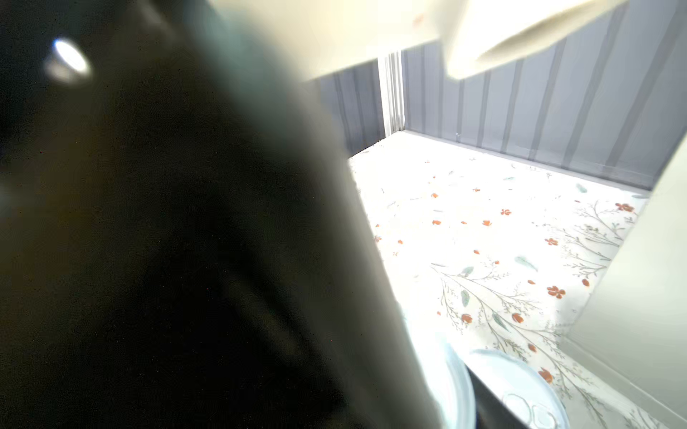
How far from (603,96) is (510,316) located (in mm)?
372

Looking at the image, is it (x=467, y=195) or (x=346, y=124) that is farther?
(x=346, y=124)

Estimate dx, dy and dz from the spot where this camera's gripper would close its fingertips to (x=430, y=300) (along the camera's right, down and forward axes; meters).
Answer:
(0.133, 0.063, 0.223)

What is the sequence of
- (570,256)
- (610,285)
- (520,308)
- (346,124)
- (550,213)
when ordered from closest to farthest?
(610,285) < (520,308) < (570,256) < (550,213) < (346,124)

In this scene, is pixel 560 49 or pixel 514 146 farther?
pixel 514 146

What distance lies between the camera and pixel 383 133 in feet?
2.582

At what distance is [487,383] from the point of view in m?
0.193

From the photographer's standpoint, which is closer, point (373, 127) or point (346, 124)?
point (346, 124)

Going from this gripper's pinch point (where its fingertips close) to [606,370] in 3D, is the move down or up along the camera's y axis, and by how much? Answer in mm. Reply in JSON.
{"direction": "down", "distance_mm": 84}

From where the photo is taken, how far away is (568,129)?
17.12 inches

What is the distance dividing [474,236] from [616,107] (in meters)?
0.287

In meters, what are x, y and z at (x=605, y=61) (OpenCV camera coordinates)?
(0.411, -0.206, 0.360)

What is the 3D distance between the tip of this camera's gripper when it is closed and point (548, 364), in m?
0.278

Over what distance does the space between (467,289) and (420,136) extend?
47.1 centimetres

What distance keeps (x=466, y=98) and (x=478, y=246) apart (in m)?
0.371

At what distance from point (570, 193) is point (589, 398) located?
0.301 meters

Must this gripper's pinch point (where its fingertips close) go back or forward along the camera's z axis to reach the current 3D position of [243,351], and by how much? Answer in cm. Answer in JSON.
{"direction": "back", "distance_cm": 5.5}

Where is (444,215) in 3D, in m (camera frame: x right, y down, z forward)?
(0.202, 0.011, 0.426)

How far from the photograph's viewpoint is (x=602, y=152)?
1.343 feet

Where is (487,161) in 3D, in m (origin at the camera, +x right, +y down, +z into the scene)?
(0.333, -0.095, 0.511)

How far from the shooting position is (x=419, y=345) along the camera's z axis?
0.274 feet

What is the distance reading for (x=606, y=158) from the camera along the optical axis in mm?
409

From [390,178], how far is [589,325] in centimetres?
38.9

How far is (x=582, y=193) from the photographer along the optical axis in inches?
15.19

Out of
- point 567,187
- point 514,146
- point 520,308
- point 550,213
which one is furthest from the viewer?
point 514,146

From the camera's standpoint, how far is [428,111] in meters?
0.670

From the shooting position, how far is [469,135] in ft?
1.969
